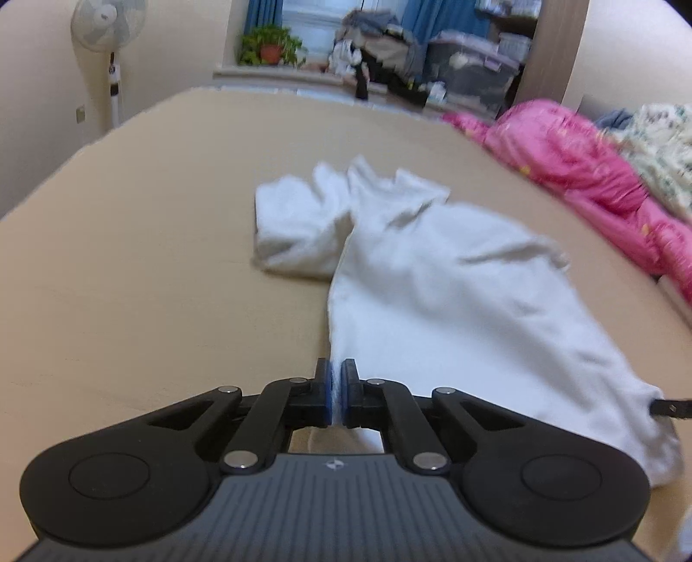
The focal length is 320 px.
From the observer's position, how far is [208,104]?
2.229ft

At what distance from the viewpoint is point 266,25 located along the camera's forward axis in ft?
5.412

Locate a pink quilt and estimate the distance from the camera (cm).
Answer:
(583, 172), 77.2 cm

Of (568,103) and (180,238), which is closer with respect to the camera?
(180,238)

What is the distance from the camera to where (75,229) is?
0.659 ft

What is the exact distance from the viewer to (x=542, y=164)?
86.3 centimetres

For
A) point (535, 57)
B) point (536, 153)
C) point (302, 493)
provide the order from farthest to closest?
point (535, 57), point (536, 153), point (302, 493)

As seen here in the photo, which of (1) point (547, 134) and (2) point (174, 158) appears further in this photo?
(1) point (547, 134)

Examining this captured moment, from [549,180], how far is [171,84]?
2004 millimetres

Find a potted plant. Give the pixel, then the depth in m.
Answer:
(270, 47), 1.640 m

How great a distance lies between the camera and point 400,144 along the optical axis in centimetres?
64.5

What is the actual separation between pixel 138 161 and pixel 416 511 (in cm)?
43.3

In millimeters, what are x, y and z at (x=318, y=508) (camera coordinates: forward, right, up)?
(48, -4, -40)

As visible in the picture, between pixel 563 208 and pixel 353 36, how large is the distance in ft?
6.009

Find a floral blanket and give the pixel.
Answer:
(661, 143)

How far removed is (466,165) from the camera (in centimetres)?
68.0

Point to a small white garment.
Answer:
(432,276)

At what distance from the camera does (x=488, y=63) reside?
1527 mm

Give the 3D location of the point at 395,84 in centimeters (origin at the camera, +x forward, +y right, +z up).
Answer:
(164.3, 33.0, 123.0)

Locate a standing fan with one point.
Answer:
[108, 30]

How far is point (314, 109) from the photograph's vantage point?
79.8 cm

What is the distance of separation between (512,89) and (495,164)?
1455mm
